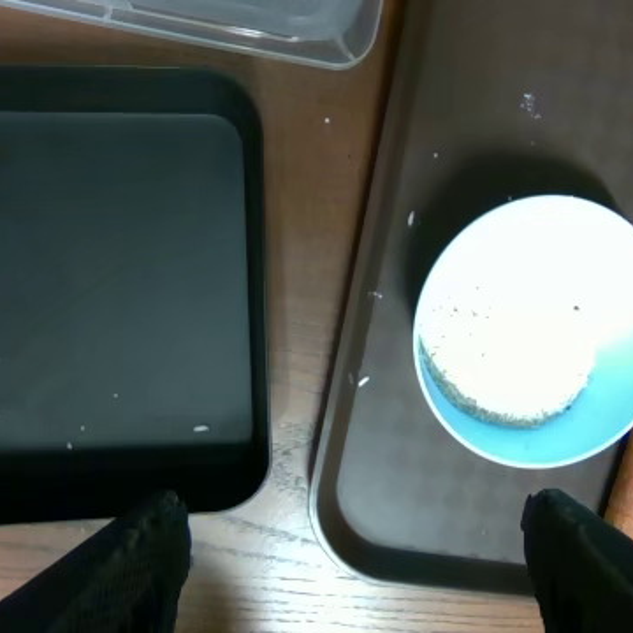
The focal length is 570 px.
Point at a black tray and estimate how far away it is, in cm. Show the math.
Location: (25, 352)
Edges: (27, 67), (27, 521)
Size in the image = 521 - 67 = 454 px
Actual size ≈ 20.2 cm
Depth = focal length × actual size / size in the image = 570 × 20.2 / 454 = 25.4 cm
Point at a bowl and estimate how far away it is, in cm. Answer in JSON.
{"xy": [549, 254], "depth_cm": 28.0}
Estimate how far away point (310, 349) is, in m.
0.287
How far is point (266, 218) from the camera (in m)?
0.276
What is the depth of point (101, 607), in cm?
6.6
